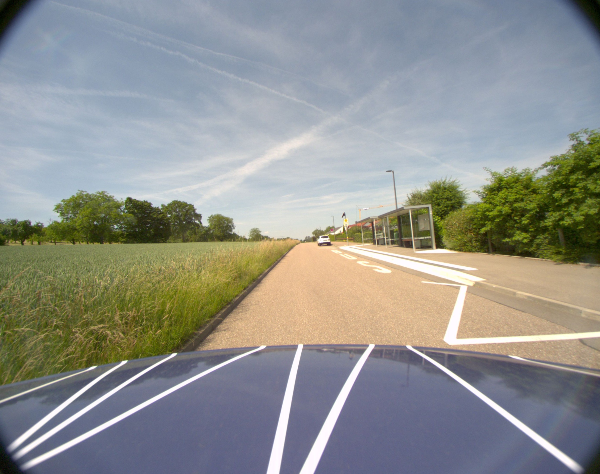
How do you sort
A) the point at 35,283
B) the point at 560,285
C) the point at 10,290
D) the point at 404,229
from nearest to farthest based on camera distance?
1. the point at 10,290
2. the point at 35,283
3. the point at 560,285
4. the point at 404,229

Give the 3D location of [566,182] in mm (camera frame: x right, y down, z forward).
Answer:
(7046, -1496, 5588)

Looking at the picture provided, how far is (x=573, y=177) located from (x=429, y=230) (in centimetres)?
686

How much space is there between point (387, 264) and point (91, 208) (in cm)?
6251

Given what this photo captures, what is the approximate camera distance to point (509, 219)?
7.87 meters

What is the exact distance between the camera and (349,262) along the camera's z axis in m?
12.3

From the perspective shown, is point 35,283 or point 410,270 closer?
point 35,283

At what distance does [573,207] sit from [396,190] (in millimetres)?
11647

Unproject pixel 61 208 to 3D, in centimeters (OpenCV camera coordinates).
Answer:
(-5538, -720, 4869)

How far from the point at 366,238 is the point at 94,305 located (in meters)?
26.5

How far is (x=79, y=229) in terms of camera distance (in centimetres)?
5076

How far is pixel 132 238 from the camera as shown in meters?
57.3

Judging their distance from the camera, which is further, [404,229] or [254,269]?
[404,229]

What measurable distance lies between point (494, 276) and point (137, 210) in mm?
69294

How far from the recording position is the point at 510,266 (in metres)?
6.83

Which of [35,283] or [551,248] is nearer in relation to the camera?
[35,283]

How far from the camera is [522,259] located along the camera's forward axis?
26.4 ft

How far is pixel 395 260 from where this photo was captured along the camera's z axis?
10.5 metres

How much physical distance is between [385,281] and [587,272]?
498 centimetres

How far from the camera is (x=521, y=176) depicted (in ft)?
25.3

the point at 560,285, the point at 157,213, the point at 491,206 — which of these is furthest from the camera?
the point at 157,213

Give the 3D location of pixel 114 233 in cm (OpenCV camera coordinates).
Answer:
(-5170, -168, 5842)

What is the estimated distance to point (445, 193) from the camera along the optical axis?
13.4 meters
